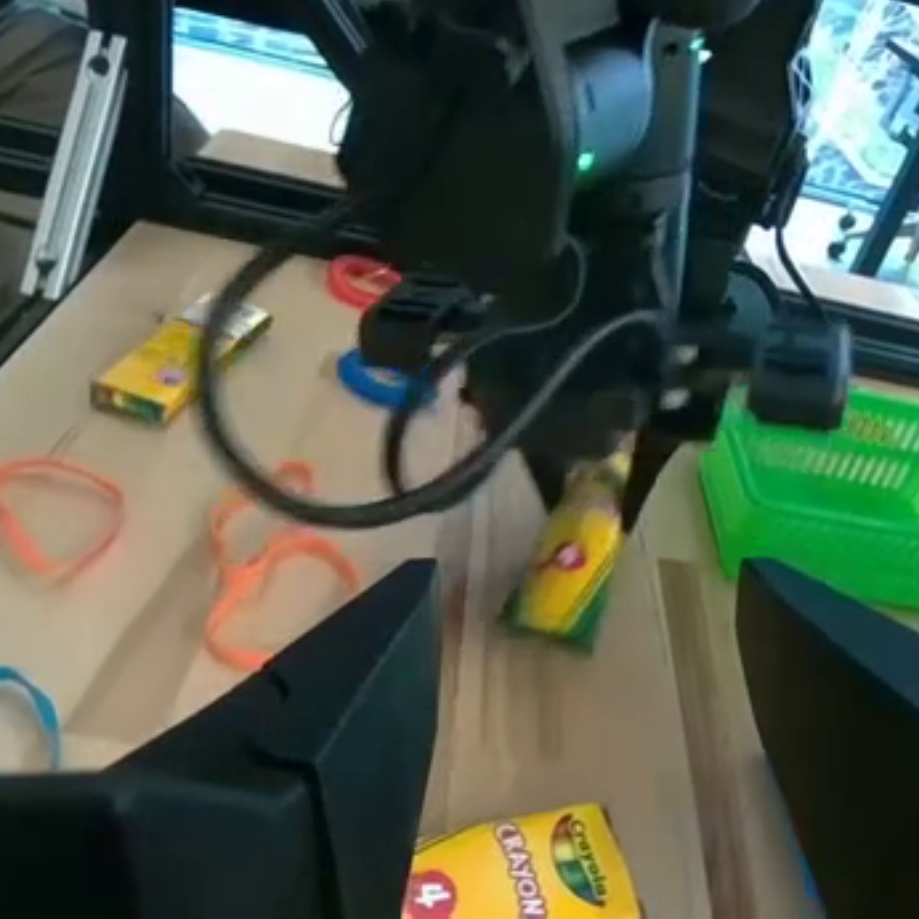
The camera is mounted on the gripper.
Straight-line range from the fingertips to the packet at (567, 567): 233 millimetres.
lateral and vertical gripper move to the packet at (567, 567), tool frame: 6 millimetres right, 111 millimetres down.
